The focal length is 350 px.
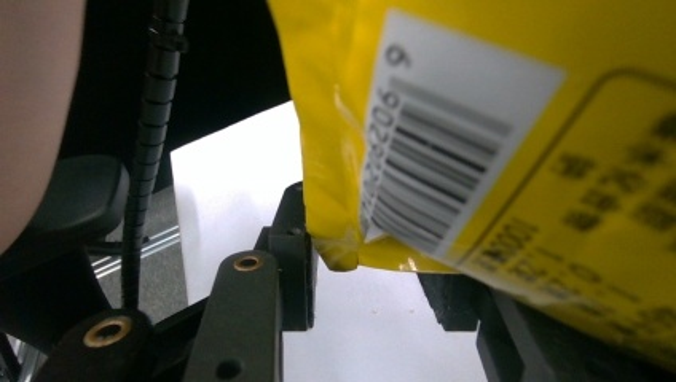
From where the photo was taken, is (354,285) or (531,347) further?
(354,285)

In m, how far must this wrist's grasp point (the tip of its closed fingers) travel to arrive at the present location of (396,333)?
0.116

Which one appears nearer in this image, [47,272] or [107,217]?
[107,217]

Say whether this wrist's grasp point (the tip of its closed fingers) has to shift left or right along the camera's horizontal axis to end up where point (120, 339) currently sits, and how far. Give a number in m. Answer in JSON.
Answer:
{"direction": "left", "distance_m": 0.044}

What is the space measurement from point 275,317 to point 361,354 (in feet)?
0.509

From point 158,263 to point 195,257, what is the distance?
1.014 m

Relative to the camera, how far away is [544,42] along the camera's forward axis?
41 millimetres

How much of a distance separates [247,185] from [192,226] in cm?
5.8

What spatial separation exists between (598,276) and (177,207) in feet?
1.046

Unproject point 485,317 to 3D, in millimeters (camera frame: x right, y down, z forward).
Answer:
(32, 28, 75)

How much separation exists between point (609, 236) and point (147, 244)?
136.5 centimetres

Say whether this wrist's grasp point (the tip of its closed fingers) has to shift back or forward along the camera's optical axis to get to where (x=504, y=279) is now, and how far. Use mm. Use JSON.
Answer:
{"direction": "back", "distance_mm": 55}

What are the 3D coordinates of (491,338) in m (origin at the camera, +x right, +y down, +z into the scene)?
(0.032, 0.031, 0.072)

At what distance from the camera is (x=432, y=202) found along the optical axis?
2.14 inches

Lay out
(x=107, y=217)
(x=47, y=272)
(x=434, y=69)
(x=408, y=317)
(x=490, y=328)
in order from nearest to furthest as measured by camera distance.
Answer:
(x=434, y=69) < (x=490, y=328) < (x=408, y=317) < (x=107, y=217) < (x=47, y=272)

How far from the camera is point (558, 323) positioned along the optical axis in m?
0.058

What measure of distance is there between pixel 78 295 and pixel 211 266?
0.429 feet

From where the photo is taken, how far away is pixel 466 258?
58mm

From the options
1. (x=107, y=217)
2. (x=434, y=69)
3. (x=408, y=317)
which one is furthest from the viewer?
(x=107, y=217)

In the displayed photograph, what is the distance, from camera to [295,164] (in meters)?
0.314

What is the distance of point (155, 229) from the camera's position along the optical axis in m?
1.244

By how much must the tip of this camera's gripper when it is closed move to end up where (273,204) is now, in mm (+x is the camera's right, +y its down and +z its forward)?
(-62, 5, 174)

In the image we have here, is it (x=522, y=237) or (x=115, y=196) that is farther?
(x=115, y=196)

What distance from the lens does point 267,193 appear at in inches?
11.68

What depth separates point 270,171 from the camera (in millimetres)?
316

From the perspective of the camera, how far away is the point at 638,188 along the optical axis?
0.125ft

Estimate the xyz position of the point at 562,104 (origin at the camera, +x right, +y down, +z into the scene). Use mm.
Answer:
(24, -9, 37)
